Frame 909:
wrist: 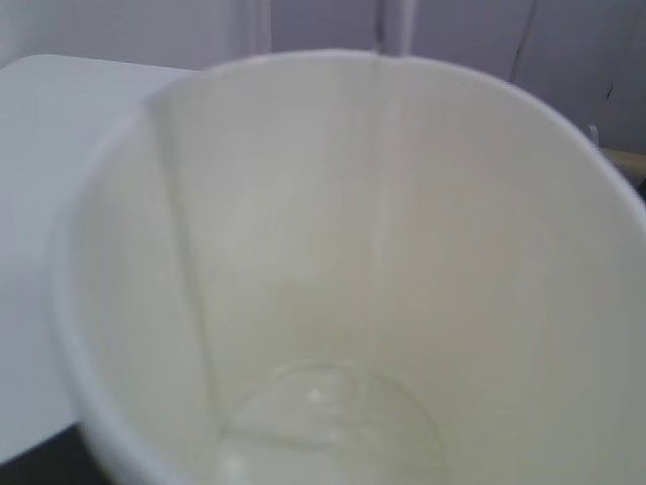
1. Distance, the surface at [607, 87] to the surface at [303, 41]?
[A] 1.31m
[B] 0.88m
B
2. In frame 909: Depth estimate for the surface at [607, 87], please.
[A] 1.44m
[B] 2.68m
A
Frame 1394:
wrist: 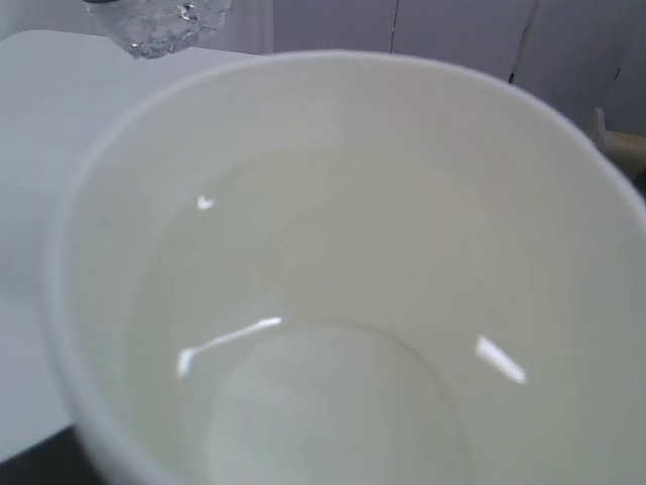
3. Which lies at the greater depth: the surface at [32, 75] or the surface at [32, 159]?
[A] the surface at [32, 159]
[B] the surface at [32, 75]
B
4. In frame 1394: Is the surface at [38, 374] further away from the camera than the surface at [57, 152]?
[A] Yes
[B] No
B
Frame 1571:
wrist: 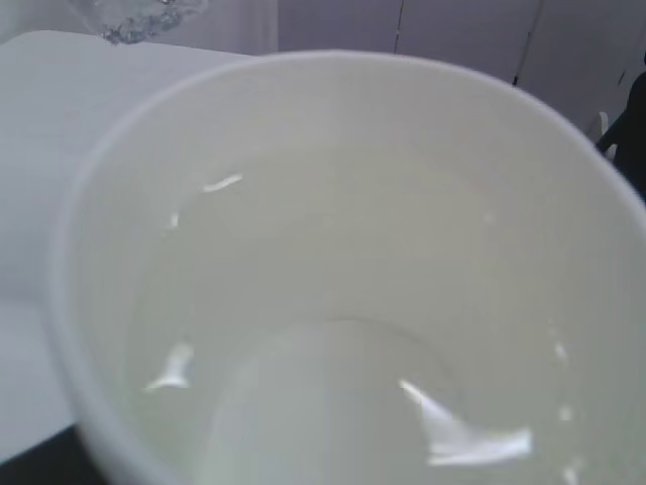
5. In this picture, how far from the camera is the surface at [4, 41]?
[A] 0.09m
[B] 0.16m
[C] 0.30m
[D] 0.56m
D
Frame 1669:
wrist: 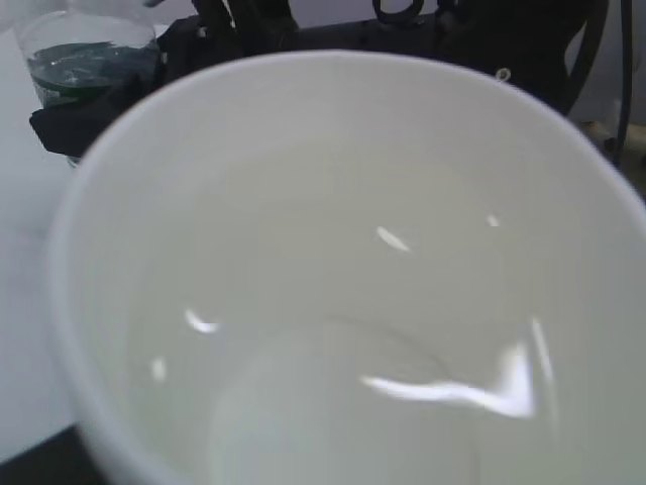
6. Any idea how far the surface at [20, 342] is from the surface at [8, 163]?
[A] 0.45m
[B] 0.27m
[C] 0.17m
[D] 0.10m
C
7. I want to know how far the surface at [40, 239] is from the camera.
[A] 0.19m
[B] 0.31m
B
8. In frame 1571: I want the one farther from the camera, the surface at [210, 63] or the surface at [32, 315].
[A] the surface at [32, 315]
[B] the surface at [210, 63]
B
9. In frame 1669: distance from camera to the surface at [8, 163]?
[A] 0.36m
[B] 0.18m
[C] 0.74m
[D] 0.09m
A
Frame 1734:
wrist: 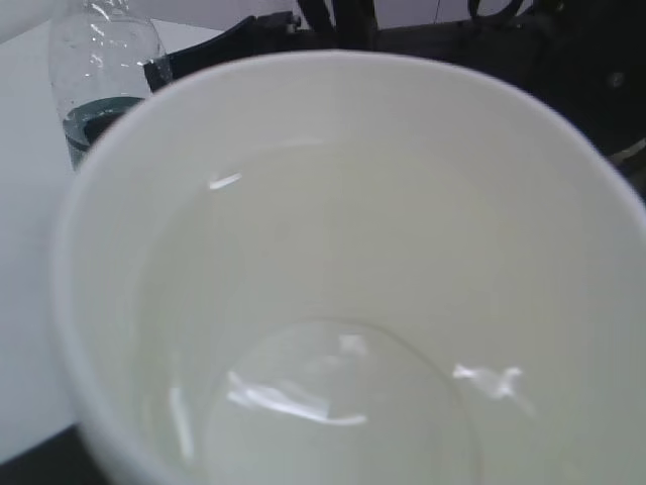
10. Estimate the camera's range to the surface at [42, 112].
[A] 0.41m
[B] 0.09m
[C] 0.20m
A
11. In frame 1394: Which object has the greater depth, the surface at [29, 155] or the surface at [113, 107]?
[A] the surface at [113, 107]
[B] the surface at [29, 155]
A
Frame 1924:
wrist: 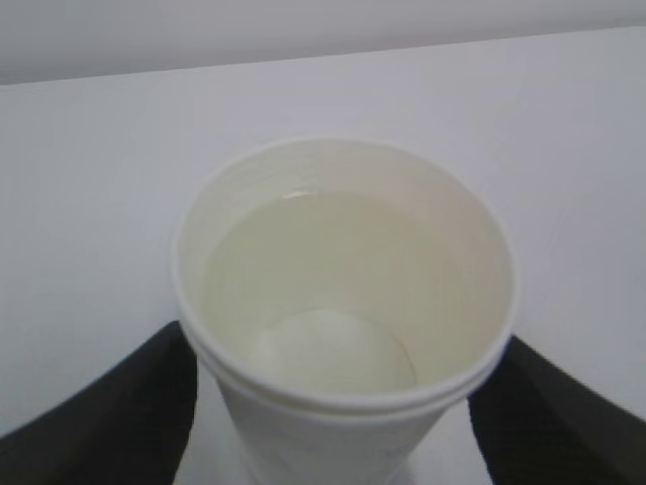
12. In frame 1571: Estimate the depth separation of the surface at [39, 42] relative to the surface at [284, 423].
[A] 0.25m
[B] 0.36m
B
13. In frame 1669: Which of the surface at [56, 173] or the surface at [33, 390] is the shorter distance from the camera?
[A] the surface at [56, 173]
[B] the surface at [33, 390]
B
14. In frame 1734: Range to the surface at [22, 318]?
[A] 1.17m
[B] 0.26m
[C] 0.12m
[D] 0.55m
B
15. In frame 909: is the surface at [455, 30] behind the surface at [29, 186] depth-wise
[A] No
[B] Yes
B
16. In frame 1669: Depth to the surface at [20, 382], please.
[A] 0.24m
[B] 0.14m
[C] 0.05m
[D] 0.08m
A
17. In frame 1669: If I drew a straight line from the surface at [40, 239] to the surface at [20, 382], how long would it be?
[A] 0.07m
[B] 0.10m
B
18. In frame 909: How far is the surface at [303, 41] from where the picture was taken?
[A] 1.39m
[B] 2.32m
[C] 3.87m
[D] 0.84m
A
